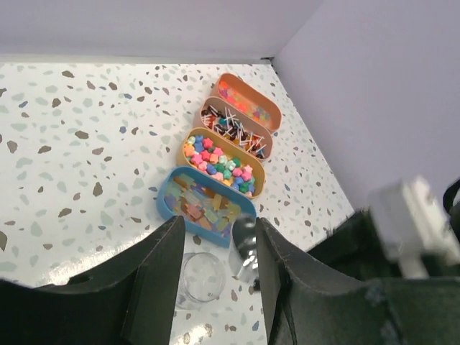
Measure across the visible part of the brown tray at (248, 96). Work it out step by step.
Real span ≈ 19.1 cm
Edges: (217, 82), (280, 121)
Span in pixels = √((280 − 217)² + (121 − 82)²) = 74 px
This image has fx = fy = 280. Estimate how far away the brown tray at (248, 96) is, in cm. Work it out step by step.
Distance from the camera = focal length × real span / span in pixels = 280 × 19.1 / 74 = 72.3 cm
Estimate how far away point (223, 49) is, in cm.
75.9
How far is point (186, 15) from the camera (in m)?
0.588
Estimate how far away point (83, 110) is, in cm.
49.5
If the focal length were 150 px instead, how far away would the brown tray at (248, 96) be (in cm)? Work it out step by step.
Distance from the camera = focal length × real span / span in pixels = 150 × 19.1 / 74 = 38.7 cm
